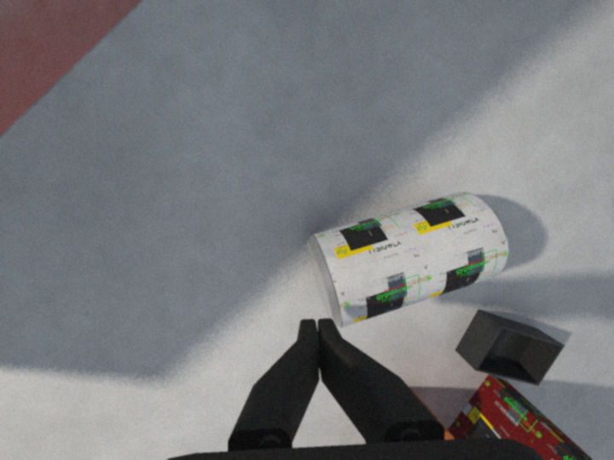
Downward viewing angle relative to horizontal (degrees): 71 degrees
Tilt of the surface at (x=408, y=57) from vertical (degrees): 90 degrees
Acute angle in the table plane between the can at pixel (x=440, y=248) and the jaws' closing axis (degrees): 13 degrees
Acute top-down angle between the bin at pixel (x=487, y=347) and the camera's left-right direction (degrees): 22 degrees
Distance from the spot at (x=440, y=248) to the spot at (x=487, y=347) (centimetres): 14.9 cm
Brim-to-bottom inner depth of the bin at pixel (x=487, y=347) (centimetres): 2.5 cm
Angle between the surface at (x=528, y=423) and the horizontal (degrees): 90 degrees
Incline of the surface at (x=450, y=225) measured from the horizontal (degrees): 45 degrees
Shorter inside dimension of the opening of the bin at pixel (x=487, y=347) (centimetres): 4.4 cm
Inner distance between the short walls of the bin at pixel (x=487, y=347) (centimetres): 7.9 cm
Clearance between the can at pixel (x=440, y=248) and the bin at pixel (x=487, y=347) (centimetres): 7.2 cm
